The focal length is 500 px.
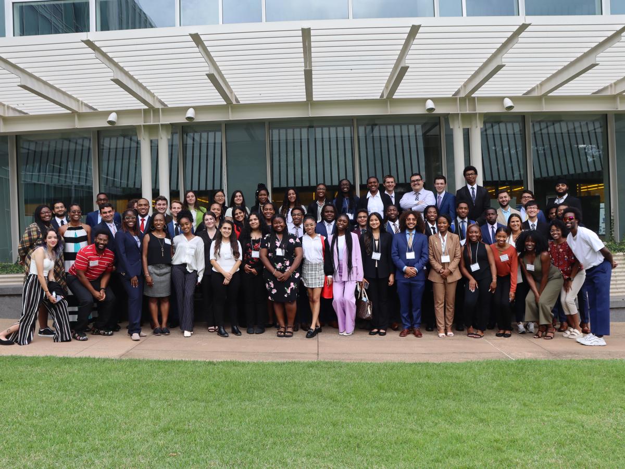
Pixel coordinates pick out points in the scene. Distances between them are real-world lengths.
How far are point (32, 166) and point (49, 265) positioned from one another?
676 cm

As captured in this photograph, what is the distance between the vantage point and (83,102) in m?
10.3

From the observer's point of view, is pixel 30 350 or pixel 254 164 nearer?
pixel 30 350

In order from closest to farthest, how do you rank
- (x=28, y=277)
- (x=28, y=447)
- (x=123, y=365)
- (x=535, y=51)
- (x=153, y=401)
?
(x=28, y=447), (x=153, y=401), (x=123, y=365), (x=28, y=277), (x=535, y=51)

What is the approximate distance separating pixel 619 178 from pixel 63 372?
12.1 meters

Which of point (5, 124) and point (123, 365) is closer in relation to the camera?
point (123, 365)

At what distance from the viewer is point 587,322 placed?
720 centimetres

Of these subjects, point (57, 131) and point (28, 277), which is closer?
point (28, 277)

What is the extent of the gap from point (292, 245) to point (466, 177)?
3.35 m

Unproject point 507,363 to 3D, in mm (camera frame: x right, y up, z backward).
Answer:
(2093, -1390, -5363)

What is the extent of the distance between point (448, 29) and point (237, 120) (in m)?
4.55

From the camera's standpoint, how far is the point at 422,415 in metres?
3.91

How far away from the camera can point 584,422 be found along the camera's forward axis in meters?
3.73

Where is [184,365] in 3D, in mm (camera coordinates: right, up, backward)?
(-1377, -1403, -5348)

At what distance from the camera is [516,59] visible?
28.0 feet

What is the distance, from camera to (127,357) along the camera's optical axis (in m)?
5.82

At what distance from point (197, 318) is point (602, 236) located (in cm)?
932

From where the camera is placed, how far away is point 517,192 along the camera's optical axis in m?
11.6

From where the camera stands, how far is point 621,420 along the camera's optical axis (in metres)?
3.78

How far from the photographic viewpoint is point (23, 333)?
21.5 ft

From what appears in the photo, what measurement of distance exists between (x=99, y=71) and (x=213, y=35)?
2506 millimetres

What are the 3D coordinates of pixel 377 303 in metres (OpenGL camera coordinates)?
(0.95, -1.00, -7.28)

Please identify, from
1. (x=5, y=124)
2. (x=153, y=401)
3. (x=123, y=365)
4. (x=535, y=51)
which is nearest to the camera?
(x=153, y=401)
